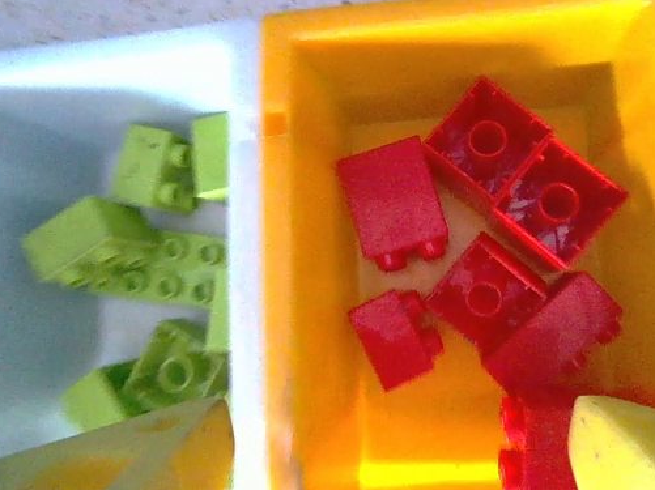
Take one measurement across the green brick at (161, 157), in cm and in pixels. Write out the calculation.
True span: about 3.1 cm
Endpoints: (151, 207), (167, 130)
Apparent span = sqrt((167 - 151)^2 + (207 - 130)^2) = 79 px
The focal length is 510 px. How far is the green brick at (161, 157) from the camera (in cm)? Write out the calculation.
Depth = focal length * true span / apparent span = 510 * 3.1 / 79 = 20.0 cm
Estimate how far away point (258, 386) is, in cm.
14.0
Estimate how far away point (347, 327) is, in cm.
19.0
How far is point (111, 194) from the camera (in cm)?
20.2
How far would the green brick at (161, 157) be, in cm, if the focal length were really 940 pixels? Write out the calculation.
Depth = focal length * true span / apparent span = 940 * 3.1 / 79 = 36.9 cm
